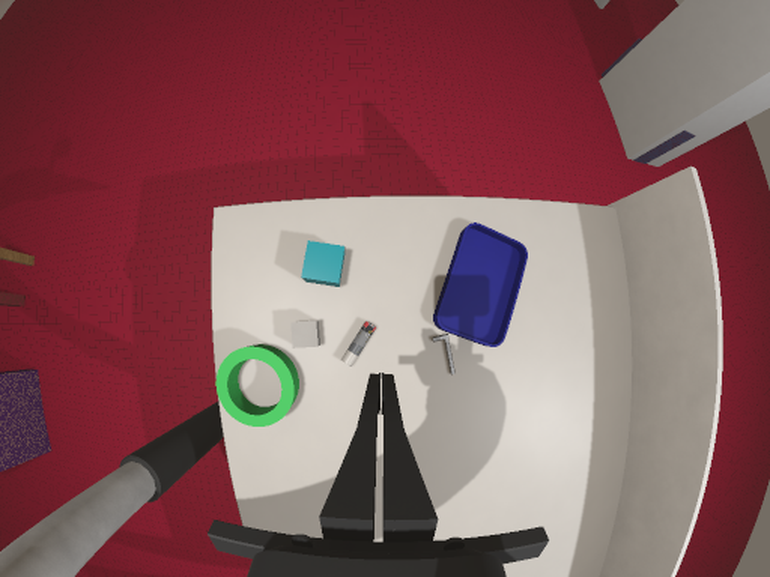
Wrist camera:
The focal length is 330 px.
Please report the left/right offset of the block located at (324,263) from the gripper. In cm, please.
left: 8 cm
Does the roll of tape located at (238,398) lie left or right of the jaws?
left
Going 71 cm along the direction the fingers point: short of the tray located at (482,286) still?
no
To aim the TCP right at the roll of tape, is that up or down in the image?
down
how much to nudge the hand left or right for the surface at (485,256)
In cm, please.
right: 16 cm
